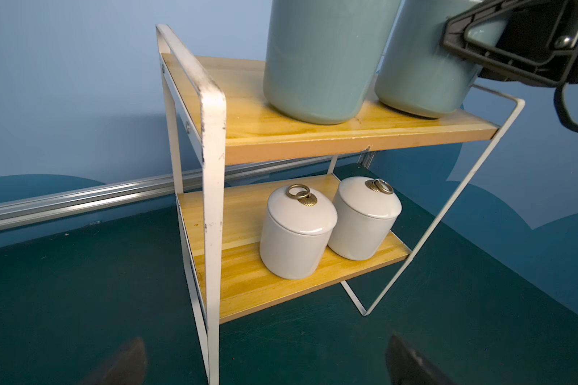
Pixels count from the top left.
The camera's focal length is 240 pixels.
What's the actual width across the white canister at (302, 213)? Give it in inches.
It measures about 2.6 inches.
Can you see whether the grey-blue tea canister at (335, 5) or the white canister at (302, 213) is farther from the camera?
The white canister is deeper.
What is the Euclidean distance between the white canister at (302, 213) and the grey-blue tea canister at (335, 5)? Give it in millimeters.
Straight line: 154 millimeters.
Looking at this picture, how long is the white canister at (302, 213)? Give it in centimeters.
Approximately 9.5 centimeters.
